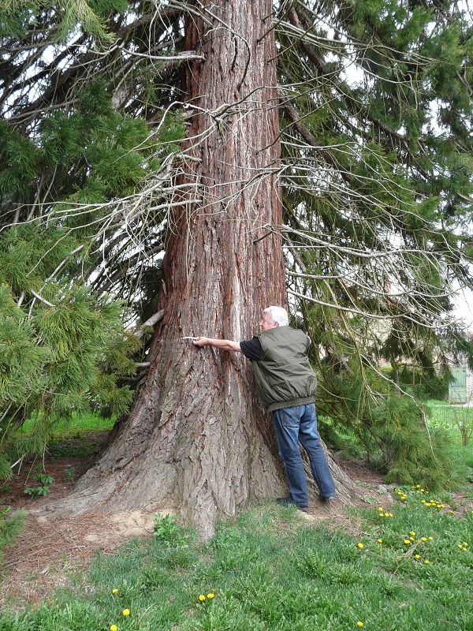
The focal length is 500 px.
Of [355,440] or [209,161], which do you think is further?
[355,440]

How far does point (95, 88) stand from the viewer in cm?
378

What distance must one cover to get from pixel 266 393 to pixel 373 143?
2.73m

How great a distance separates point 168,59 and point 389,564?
4050 mm

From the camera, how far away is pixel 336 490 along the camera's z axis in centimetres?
413

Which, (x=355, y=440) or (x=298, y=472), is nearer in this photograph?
(x=298, y=472)

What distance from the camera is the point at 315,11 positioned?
17.9 feet

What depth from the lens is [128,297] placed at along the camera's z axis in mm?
4742

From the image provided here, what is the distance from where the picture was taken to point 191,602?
272cm

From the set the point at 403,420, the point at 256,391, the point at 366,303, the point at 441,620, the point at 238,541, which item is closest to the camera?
the point at 441,620

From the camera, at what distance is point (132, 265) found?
15.3 ft

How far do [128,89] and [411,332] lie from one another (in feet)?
11.5

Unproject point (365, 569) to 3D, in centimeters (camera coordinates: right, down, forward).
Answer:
(78, 154, 306)

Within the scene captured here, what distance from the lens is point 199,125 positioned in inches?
175

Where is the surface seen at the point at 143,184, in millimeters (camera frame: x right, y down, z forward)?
(-672, -944, 3623)

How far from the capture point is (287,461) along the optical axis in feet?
12.3

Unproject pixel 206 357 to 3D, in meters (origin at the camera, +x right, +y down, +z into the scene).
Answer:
(-0.24, 0.33, 3.97)

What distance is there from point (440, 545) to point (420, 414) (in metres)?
1.75

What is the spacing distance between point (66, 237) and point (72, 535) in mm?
1944

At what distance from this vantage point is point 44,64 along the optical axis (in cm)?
415

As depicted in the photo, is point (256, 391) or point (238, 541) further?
point (256, 391)

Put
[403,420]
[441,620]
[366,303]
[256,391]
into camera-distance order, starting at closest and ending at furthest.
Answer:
[441,620] < [256,391] < [403,420] < [366,303]

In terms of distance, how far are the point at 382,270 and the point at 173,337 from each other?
2.14 m
